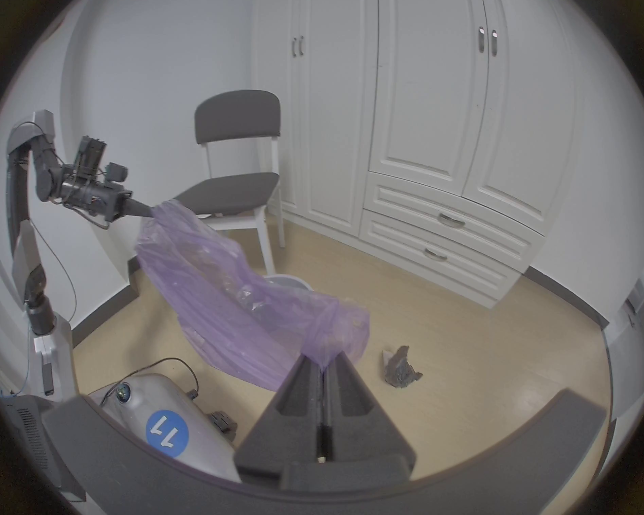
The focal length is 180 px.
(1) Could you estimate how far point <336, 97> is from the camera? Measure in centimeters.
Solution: Relative to the camera, point <336, 97> sits at a depth of 59.9 cm.
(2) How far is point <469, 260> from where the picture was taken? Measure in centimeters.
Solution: The depth of point <469, 260> is 63.1 cm.
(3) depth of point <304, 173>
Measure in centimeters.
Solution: From where the picture was taken, point <304, 173> is about 94.1 cm away.
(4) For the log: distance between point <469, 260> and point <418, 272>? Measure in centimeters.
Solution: The 3D distance between point <469, 260> and point <418, 272> comes to 26.2 cm.
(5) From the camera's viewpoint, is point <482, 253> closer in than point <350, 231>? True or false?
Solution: true
